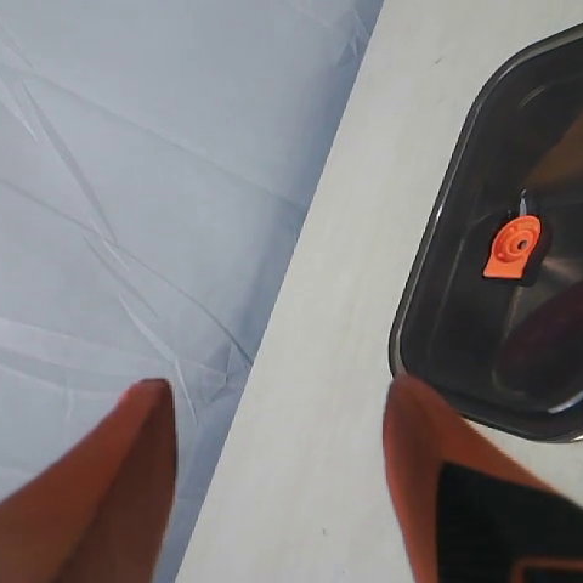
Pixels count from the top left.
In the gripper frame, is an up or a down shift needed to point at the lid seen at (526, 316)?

It's down in the gripper's frame.

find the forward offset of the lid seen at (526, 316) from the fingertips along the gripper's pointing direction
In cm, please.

Approx. 22.0 cm.

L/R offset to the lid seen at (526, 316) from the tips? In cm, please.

Should be 14.8 cm right.

